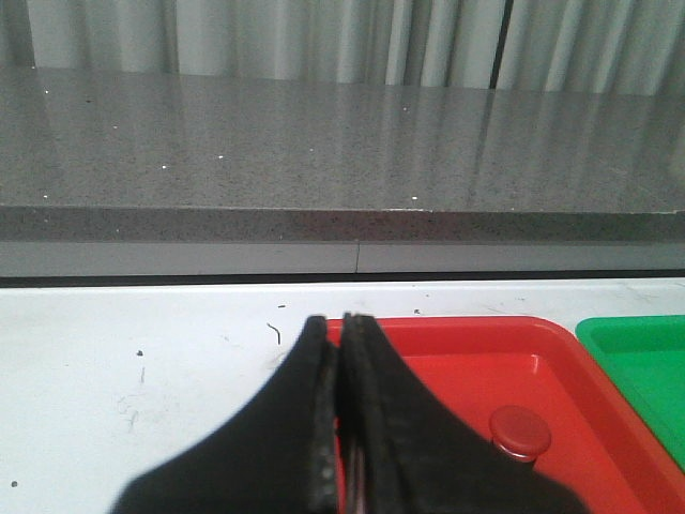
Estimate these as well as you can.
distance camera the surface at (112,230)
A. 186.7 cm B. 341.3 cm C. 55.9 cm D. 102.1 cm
C
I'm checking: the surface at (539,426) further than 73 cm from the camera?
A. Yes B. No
B
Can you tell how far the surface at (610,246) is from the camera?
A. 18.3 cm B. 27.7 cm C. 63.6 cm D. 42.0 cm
C
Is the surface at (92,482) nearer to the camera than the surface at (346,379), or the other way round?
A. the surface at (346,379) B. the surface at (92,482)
A
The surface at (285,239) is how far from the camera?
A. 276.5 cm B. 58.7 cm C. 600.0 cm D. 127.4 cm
B
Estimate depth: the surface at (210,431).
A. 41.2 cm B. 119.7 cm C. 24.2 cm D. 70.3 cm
A
